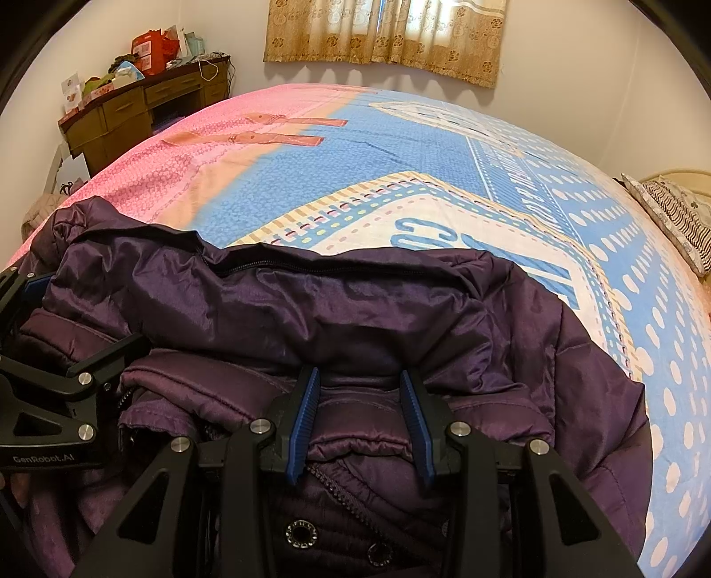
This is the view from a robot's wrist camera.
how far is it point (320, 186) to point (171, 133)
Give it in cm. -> About 37.3 cm
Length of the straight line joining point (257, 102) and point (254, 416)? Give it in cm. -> About 66.5 cm
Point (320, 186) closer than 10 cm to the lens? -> No
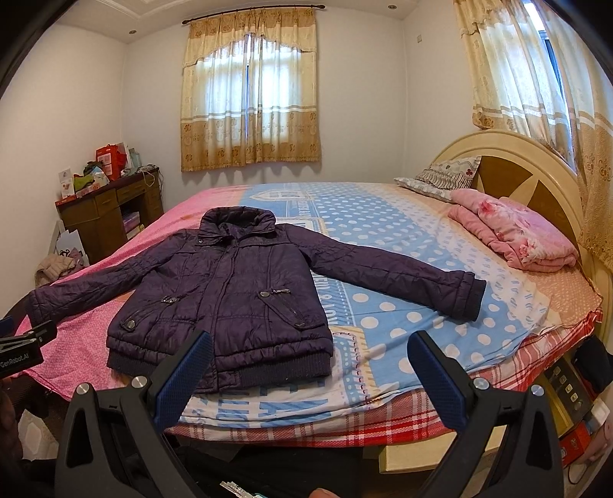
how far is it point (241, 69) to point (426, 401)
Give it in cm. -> About 271.0 cm
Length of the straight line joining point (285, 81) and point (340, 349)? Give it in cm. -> About 245.3 cm
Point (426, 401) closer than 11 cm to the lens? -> No
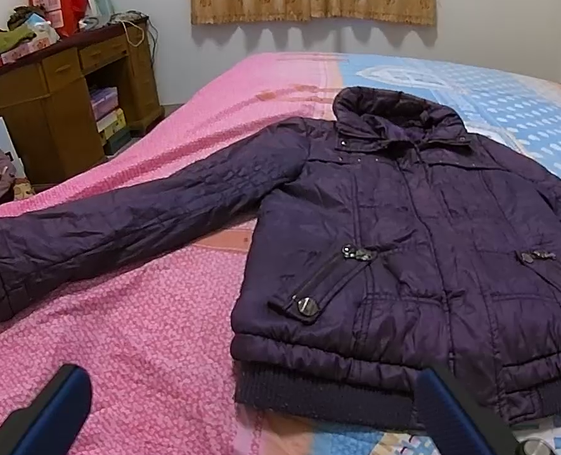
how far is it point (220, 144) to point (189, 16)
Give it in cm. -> About 199.4 cm
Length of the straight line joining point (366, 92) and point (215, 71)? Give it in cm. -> About 193.8 cm
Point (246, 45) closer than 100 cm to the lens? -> No
